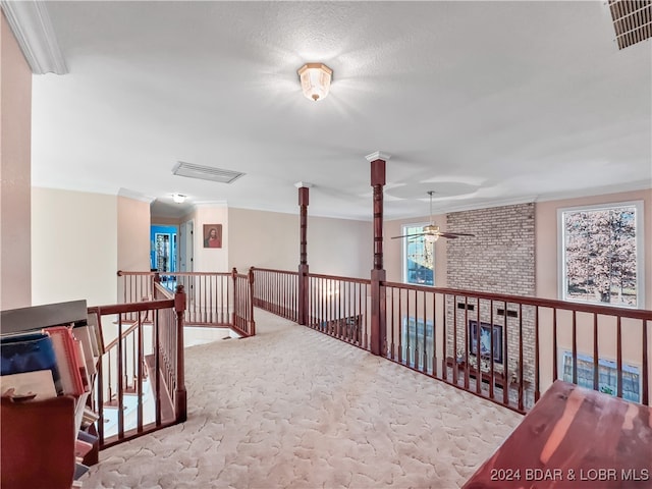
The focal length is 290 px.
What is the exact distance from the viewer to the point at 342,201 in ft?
22.1

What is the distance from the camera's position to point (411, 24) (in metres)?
1.49

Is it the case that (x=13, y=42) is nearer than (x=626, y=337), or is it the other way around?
(x=13, y=42)

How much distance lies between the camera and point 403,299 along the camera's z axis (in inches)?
332

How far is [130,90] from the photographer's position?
2.07 meters

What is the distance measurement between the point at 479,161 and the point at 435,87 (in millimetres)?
2101

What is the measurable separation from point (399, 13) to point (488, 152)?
2.53 metres

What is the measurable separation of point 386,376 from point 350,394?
0.53 metres

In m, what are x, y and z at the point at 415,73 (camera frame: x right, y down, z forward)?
(0.58, -1.12, 1.89)

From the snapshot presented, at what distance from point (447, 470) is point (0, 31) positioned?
3115 millimetres

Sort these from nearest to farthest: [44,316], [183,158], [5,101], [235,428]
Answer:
[44,316] < [5,101] < [235,428] < [183,158]

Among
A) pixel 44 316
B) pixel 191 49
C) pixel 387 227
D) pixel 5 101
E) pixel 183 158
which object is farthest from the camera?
pixel 387 227

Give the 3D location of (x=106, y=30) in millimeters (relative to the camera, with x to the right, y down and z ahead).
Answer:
(-1149, -1122, 1512)

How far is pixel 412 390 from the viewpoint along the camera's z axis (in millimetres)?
2602

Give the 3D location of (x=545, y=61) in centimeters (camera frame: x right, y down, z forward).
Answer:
(135, -112, 177)

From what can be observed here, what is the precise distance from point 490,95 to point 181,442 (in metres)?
3.26

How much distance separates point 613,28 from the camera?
1.50m

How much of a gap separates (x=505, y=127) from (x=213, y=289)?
656 centimetres

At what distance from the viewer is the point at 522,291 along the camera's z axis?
20.6 feet

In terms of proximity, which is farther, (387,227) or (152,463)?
(387,227)

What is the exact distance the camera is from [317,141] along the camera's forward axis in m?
3.06

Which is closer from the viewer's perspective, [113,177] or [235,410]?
[235,410]

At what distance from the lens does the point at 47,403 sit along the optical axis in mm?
688
